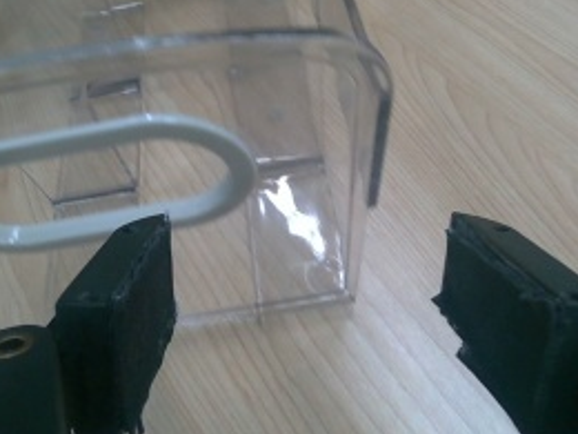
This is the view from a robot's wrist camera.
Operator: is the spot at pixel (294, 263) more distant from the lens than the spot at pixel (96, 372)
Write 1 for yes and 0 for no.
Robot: 1
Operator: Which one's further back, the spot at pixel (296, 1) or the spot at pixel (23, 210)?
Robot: spot at pixel (296, 1)
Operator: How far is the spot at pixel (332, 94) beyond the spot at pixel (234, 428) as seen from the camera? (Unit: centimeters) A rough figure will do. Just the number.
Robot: 8
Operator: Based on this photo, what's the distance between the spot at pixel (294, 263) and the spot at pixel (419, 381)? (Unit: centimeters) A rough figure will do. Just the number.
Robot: 7
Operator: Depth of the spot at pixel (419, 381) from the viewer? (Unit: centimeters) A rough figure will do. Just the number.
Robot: 19
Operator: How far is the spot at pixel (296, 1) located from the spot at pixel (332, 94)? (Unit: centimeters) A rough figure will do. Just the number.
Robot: 9
